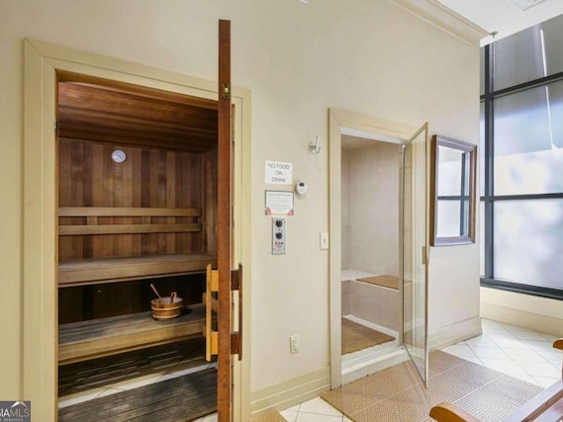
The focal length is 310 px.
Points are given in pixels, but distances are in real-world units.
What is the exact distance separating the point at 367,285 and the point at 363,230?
0.90 m

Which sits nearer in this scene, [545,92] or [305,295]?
[305,295]

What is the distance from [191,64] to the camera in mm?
1806

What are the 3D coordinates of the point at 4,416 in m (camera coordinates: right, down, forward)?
(-1.26, 0.94, 1.40)

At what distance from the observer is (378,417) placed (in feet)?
6.49

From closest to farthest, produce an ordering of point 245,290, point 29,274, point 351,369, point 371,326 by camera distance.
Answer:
point 29,274 < point 245,290 < point 351,369 < point 371,326

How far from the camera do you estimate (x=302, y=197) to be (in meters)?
2.21

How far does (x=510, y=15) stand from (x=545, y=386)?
3333 millimetres

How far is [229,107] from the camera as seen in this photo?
2.90 ft

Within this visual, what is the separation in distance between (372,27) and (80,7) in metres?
2.15

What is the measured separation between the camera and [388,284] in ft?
11.7

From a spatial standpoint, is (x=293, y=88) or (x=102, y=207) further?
(x=102, y=207)

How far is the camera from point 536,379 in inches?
95.4

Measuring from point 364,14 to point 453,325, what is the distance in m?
3.12

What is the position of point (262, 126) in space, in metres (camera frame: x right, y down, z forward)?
(-0.12, -0.57, 2.04)

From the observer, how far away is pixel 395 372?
102 inches

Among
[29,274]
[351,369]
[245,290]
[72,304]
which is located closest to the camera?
[29,274]

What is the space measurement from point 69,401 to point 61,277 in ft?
2.97

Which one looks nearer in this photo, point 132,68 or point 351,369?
point 132,68

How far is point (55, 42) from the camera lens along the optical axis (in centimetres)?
149

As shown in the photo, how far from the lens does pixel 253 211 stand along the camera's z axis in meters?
2.00

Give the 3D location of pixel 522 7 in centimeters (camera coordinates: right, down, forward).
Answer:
(225, -190, 283)

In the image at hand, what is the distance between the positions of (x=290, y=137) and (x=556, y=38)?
373cm
